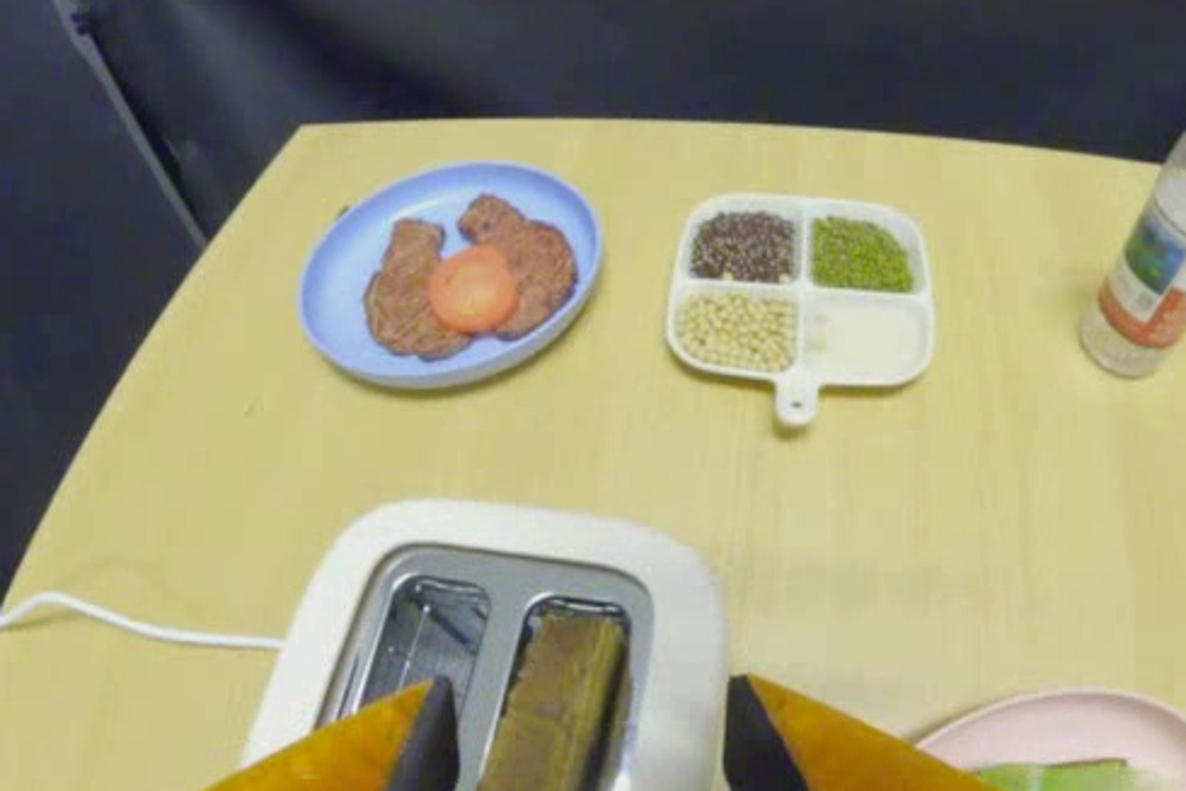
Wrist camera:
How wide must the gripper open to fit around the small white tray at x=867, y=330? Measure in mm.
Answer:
approximately 163 millimetres
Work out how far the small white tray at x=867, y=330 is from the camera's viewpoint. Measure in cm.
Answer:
approximately 44.1 centimetres
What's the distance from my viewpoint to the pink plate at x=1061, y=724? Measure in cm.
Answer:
approximately 26.2 centimetres
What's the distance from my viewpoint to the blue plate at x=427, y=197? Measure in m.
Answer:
approximately 0.545 metres
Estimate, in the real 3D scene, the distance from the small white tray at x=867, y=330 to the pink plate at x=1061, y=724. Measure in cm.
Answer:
approximately 27.4 centimetres
